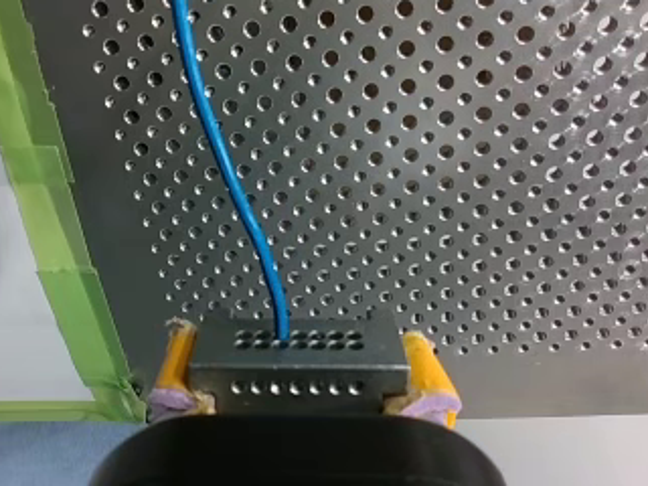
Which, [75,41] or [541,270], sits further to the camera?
[541,270]

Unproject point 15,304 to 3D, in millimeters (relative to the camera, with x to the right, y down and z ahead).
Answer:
(-227, 45, 437)

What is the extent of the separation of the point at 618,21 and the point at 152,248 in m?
0.299

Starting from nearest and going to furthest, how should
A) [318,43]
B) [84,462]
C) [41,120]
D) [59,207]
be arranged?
[318,43] < [41,120] < [59,207] < [84,462]

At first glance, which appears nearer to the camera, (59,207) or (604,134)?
(604,134)

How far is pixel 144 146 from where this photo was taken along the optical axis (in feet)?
1.214

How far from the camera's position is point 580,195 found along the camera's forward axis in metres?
0.366

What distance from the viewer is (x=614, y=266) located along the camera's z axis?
0.390m

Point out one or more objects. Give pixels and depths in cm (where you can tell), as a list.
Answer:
- bench (517,152): 35.5 cm
- connector (296,359)

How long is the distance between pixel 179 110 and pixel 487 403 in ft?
0.990

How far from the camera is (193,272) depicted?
0.414 metres

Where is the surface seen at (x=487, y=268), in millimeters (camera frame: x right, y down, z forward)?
(104, 16, 395)

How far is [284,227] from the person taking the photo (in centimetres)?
39.3

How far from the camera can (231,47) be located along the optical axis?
333 millimetres

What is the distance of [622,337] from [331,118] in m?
0.245

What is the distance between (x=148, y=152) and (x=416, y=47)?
16.7cm

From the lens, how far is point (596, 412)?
17.82 inches

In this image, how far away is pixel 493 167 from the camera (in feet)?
1.181
